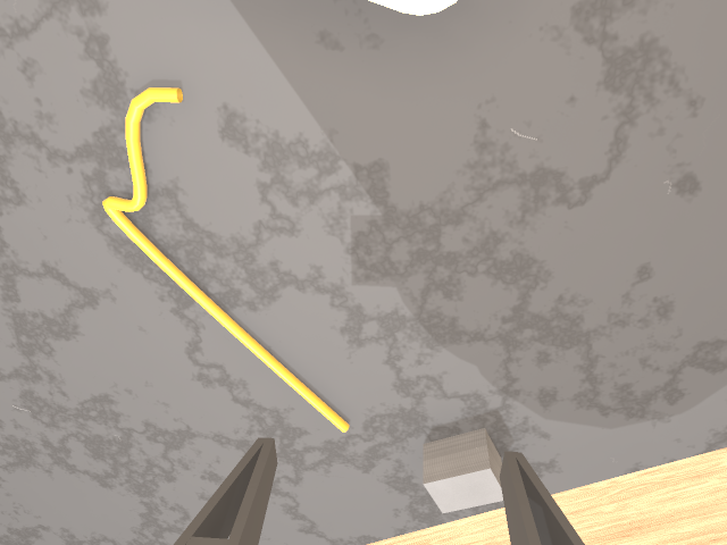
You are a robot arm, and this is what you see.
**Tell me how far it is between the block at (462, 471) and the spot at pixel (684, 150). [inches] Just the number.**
8.4

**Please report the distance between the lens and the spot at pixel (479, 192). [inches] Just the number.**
9.5

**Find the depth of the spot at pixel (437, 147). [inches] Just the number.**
9.2

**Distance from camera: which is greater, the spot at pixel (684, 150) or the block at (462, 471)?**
block at (462, 471)

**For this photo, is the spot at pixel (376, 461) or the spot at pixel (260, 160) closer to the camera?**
spot at pixel (260, 160)

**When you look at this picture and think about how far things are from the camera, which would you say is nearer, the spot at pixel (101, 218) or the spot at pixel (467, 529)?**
spot at pixel (101, 218)

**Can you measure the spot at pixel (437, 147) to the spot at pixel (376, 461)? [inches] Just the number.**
9.0

